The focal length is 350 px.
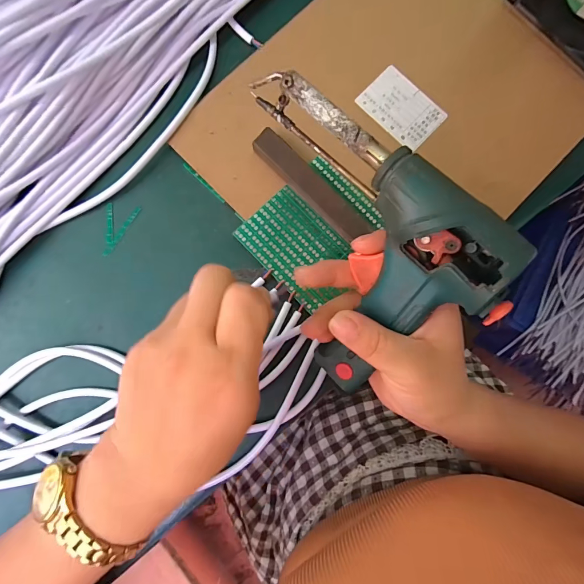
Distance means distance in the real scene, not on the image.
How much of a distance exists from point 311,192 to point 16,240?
0.784 ft

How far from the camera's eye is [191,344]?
163mm

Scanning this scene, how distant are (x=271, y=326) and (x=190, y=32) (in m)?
0.267

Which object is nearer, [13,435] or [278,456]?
[13,435]

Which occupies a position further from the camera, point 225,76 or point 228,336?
point 225,76

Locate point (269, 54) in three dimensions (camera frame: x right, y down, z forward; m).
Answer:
(-0.020, -0.214, 0.315)

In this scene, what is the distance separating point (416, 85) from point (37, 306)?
37.9cm

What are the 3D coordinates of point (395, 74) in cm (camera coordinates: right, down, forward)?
(9.3, -19.5, 31.5)

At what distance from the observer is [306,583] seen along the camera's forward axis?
20.7 centimetres

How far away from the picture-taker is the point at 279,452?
39.6 cm

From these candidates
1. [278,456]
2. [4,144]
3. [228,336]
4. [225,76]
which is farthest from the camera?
[278,456]

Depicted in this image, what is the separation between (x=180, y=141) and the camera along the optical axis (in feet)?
0.993

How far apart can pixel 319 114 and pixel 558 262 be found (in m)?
0.837

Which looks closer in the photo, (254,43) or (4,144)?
(4,144)

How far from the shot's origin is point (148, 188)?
0.302m

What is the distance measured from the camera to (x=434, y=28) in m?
0.316

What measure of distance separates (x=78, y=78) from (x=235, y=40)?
13.7cm

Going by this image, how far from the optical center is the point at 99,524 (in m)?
0.174

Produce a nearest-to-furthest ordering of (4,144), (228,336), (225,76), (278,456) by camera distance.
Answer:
(228,336) → (4,144) → (225,76) → (278,456)

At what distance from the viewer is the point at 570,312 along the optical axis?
2.513 ft

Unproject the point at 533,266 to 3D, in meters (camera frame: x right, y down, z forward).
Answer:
(0.555, -0.060, 0.805)

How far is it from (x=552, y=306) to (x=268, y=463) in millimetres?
736

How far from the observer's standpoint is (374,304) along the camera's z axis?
0.214 m
